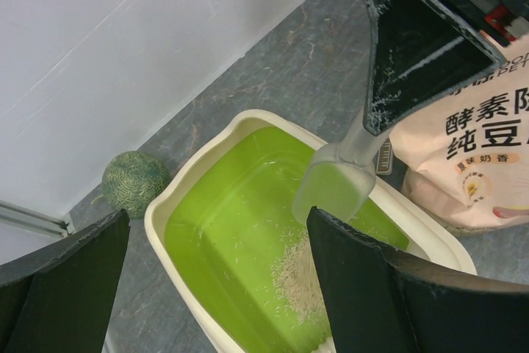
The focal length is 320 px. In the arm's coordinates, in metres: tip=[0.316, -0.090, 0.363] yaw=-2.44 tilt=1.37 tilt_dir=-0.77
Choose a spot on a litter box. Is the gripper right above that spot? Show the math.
Litter box: at (222, 226)
Going straight down, the gripper lands at: (329, 295)
Error right in the image ≈ -0.156 m
Error up in the image ≈ 0.119 m
Image right, in the arm's axes = (cos(yaw), sin(yaw)) = (cos(-2.44), sin(-2.44)) = (-0.764, -0.645)
Image up, in the arm's axes = (-sin(yaw), cos(yaw)) = (0.645, -0.764)
Move = error right · image right + error up · image up = -0.156 · (-0.764, -0.645) + 0.119 · (0.645, -0.764) = (0.196, 0.010) m
New position = tip + move = (0.316, -0.090) + (0.196, 0.010) = (0.512, -0.080) m
Length of the move = √(0.196² + 0.010²) = 0.196 m
Lined up (within 0.02 m)? 0.196 ≥ 0.02, so no
